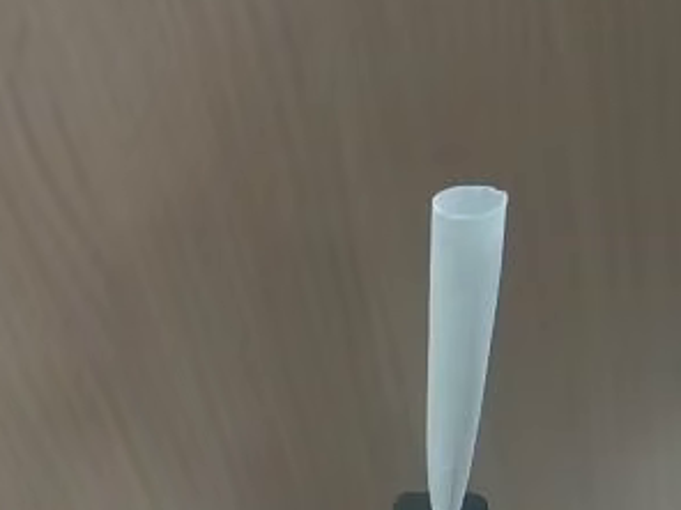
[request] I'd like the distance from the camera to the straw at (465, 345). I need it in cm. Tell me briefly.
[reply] 15.2 cm or so.
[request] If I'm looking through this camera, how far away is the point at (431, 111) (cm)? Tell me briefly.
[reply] Around 38.4 cm.
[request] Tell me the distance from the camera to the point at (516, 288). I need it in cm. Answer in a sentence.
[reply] Its depth is about 42.9 cm.
